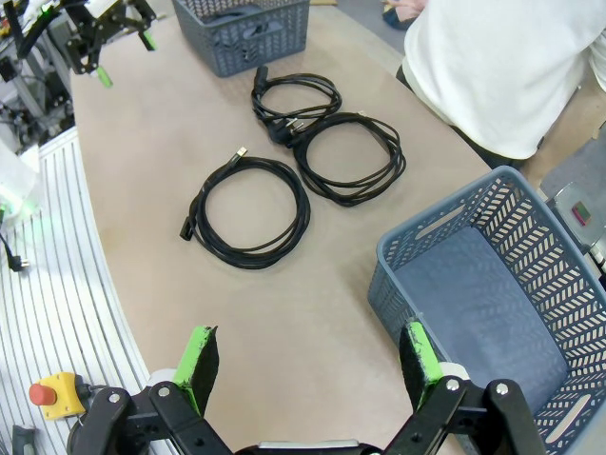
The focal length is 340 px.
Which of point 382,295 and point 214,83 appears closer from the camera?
point 382,295

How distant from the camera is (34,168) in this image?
692 millimetres

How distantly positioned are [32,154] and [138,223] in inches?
22.56

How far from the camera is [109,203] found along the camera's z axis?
487 mm

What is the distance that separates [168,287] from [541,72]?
24.45 inches

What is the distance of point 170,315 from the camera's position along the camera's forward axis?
0.406 m

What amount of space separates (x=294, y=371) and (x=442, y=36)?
0.557 metres

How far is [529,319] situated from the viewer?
395 mm

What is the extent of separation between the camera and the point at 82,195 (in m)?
0.659

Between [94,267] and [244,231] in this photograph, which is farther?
[94,267]

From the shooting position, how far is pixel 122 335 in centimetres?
52.0

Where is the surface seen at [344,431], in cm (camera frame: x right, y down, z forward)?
(4.8, 23.1, 34.1)

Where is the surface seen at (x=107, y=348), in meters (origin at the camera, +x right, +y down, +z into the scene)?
(-0.342, 0.211, 0.510)

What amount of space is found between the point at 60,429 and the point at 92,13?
67.0 centimetres

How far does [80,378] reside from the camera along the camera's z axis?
47.1cm

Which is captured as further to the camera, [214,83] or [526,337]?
[214,83]

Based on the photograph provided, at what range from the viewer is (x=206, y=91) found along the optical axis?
0.603 m
